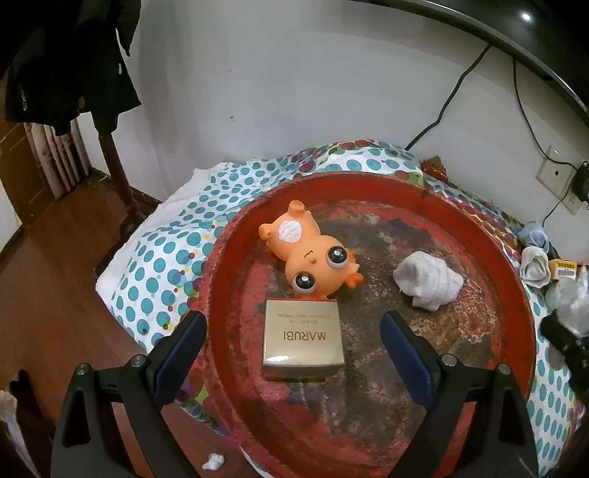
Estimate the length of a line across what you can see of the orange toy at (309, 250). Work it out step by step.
True size ≈ 7.1 cm
Opposite edges: (287, 211), (333, 292)
Size in the image = √((333 - 287)² + (292 - 211)²) = 93 px
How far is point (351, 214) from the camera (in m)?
0.258
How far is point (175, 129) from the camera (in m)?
0.638
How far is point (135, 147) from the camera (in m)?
0.832
